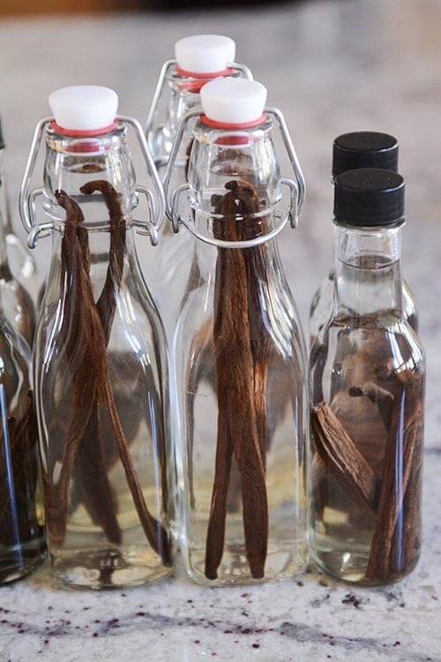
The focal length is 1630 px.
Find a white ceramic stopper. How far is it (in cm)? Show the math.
Pixel: (84, 107)
Opposite edges: (50, 107), (117, 107)
Apparent size = 117 - 50 = 67 px
Actual size: about 2.5 cm
Depth = focal length * actual size / apparent size = 1630 * 2.5 / 67 = 60.8 cm
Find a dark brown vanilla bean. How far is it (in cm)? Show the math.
Pixel: (237, 394)
Opposite edges: (234, 182), (255, 577)
Apparent size = sqrt((255 - 234)^2 + (577 - 182)^2) = 396 px
Actual size: about 15.6 cm
Depth = focal length * actual size / apparent size = 1630 * 15.6 / 396 = 64.2 cm
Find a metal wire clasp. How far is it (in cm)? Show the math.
Pixel: (36, 192)
Opposite edges: (20, 189), (161, 187)
Apparent size = sqrt((161 - 20)^2 + (189 - 187)^2) = 141 px
Actual size: about 5.5 cm
Depth = focal length * actual size / apparent size = 1630 * 5.5 / 141 = 63.6 cm
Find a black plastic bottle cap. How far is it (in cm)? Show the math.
Pixel: (369, 198)
Opposite edges: (334, 198), (403, 197)
Apparent size = sqrt((403 - 334)^2 + (198 - 197)^2) = 69 px
Actual size: about 2.6 cm
Depth = focal length * actual size / apparent size = 1630 * 2.6 / 69 = 61.4 cm
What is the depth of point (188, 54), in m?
0.68
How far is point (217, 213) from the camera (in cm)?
62.1
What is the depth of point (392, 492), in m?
0.67
